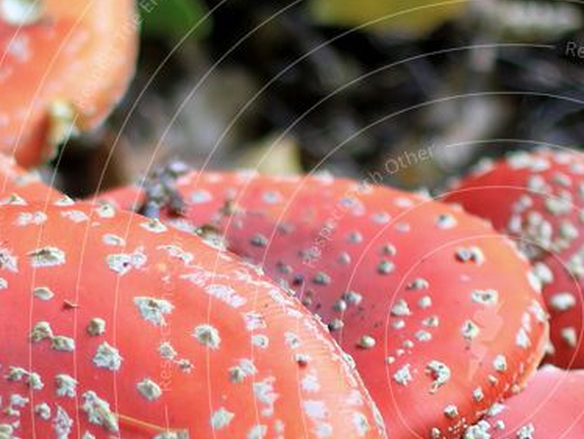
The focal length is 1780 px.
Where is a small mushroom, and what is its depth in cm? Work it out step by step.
Location: (380, 286)
Edge pixels: (164, 174), (527, 377)
Size in pixels = √((527 − 164)² + (377 − 174)²) = 416 px
True size ≈ 8.3 cm
Depth = focal length × true size ÷ size in pixels = 1780 × 8.3 ÷ 416 = 35.5 cm
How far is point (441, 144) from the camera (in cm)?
51.5
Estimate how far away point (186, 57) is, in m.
0.528
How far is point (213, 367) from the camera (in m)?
0.304
